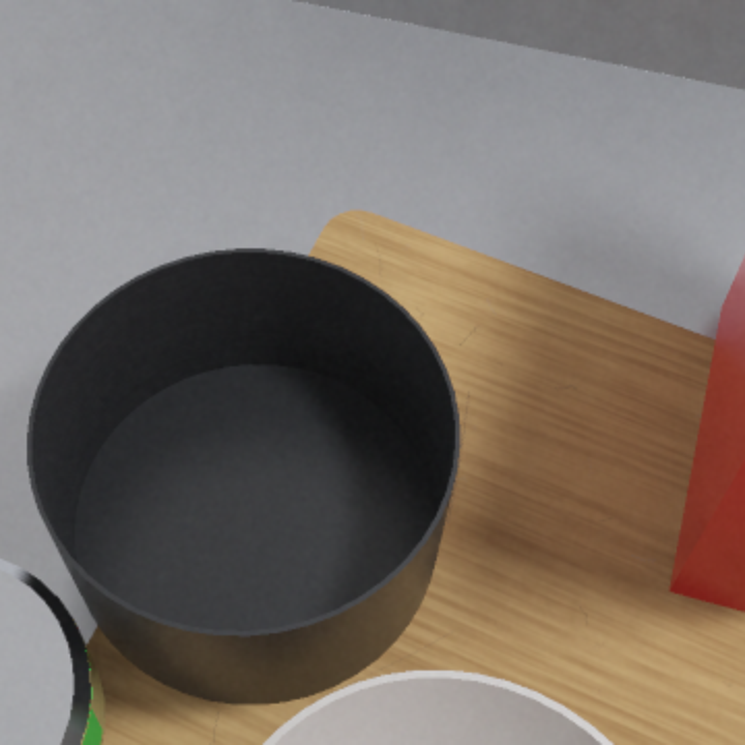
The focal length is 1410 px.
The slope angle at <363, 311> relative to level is 89 deg.
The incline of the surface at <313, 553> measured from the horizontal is 0 deg.
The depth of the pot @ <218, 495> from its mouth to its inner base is 0.062 m.
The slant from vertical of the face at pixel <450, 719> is 26 deg.
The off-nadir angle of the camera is 30 deg.
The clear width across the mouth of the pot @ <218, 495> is 0.112 m.
